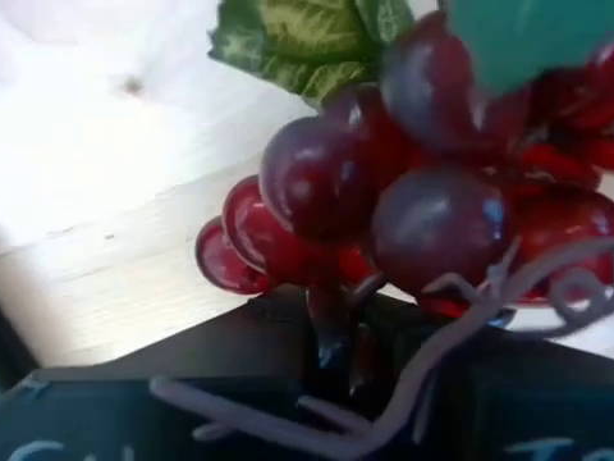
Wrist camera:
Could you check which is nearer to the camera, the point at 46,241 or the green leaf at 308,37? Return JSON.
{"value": "green leaf at 308,37"}
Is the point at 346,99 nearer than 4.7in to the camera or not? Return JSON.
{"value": true}
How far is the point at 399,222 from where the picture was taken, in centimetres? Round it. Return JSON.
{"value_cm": 7}
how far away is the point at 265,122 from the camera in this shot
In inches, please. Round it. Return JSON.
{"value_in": 4}
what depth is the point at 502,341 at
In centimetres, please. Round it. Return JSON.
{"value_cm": 6}
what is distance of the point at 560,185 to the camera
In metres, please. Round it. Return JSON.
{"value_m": 0.08}
